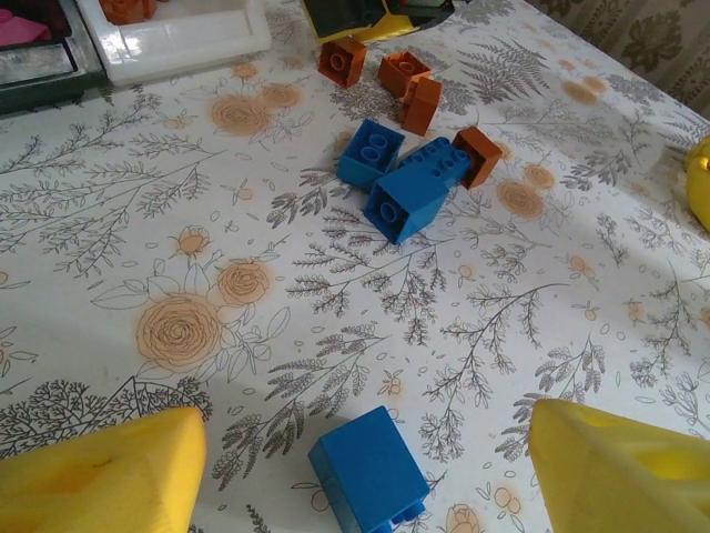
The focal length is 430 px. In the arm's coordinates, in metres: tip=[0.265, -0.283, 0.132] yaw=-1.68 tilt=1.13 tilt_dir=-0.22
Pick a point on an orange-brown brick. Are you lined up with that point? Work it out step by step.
Orange-brown brick: at (479, 156)
Where the gripper would land, going straight down: (302, 511)
Gap right in the image ≈ 0.105 m
Gap up in the image ≈ 0.222 m
Image right, in the arm's axes = (cos(yaw), sin(yaw)) = (cos(-1.68), sin(-1.68)) = (-0.109, -0.994)
Image up, in the arm's axes = (-sin(yaw), cos(yaw)) = (0.994, -0.109)
Move = gap right × image right + gap up × image up = 0.105 × (-0.109, -0.994) + 0.222 × (0.994, -0.109) = (0.209, -0.129) m
Target = tip + move = (0.265, -0.283) + (0.209, -0.129) = (0.474, -0.412) m
Length of the move = √(0.209² + (-0.129)²) = 0.246 m
Lined up (within 0.02 m)? 0.246 ≥ 0.02, so no
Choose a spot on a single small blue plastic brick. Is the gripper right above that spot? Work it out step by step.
Single small blue plastic brick: at (368, 470)
Where the gripper would land, going straight down: (302, 511)
Gap right in the image ≈ 0.021 m
Gap up in the image ≈ 0.010 m
Image right, in the arm's axes = (cos(yaw), sin(yaw)) = (cos(-1.68), sin(-1.68)) = (-0.109, -0.994)
Image up, in the arm's axes = (-sin(yaw), cos(yaw)) = (0.994, -0.109)
Move = gap right × image right + gap up × image up = 0.021 × (-0.109, -0.994) + 0.010 × (0.994, -0.109) = (0.008, -0.022) m
Target = tip + move = (0.265, -0.283) + (0.008, -0.022) = (0.273, -0.305) m
Length of the move = √(0.008² + (-0.022)²) = 0.023 m
Lined up (within 0.02 m)? 0.023 ≥ 0.02, so no
